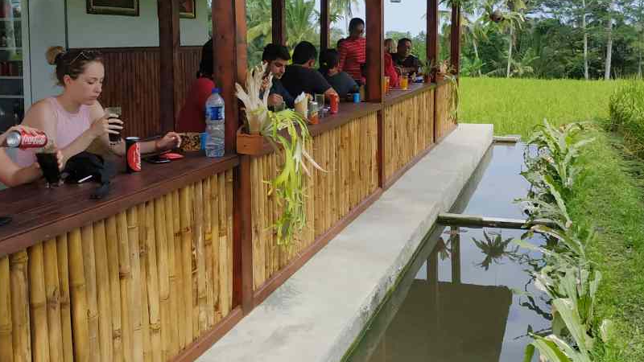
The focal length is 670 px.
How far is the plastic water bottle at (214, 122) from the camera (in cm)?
337.3
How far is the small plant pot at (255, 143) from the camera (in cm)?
353.7
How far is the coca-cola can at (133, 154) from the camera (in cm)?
300.0
